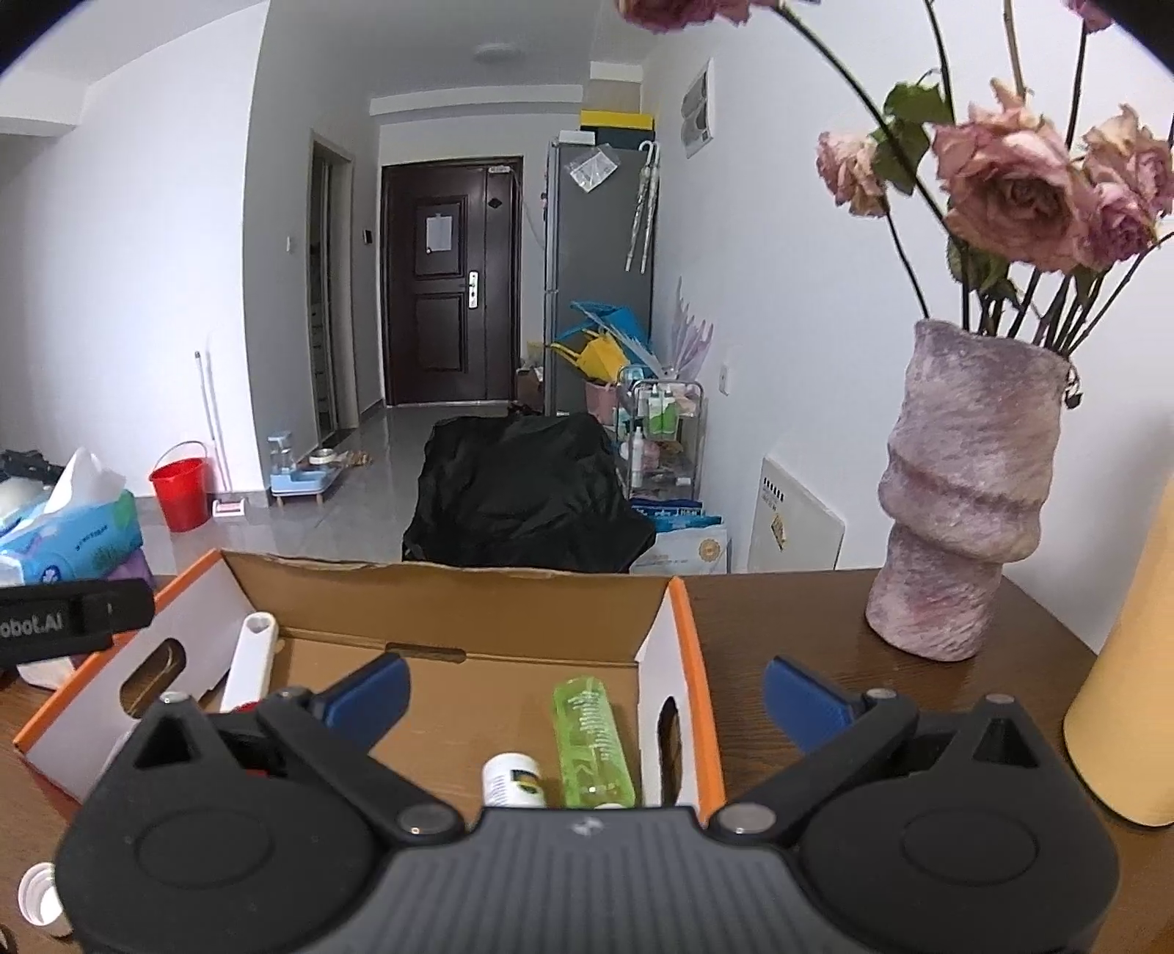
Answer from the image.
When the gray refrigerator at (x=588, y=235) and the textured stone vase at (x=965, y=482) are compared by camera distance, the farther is the gray refrigerator.
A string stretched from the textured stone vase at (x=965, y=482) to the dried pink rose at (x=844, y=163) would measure 0.233 m.
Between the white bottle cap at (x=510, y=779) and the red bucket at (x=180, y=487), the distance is 2.759 m.
